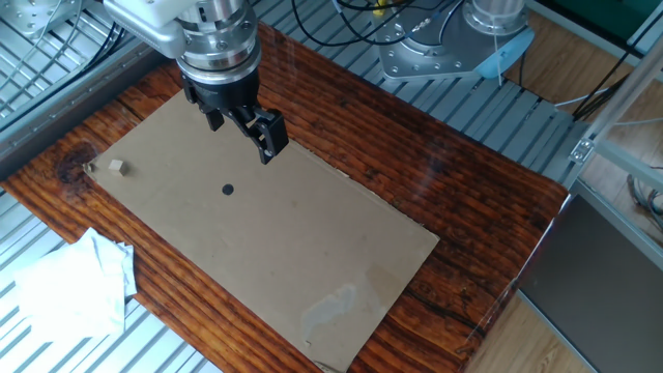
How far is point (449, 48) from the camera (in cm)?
93.3
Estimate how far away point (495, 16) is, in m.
0.801
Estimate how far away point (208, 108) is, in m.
0.592
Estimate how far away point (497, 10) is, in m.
0.790
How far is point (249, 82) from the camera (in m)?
0.518
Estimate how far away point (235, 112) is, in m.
0.559
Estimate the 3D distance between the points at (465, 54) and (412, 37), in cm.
13.9
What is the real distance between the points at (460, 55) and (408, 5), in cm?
15.1
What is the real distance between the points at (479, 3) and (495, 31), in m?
0.057
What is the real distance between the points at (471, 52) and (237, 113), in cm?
51.7
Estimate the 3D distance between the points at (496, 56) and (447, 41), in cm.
11.0
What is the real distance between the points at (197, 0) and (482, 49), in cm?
59.9
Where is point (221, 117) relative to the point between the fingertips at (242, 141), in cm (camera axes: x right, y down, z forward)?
-3.1, -3.3, 0.6
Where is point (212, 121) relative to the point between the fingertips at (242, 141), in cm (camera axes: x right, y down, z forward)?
-3.9, -2.6, -0.5
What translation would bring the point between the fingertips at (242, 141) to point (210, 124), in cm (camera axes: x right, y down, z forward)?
-4.3, -2.2, -0.2
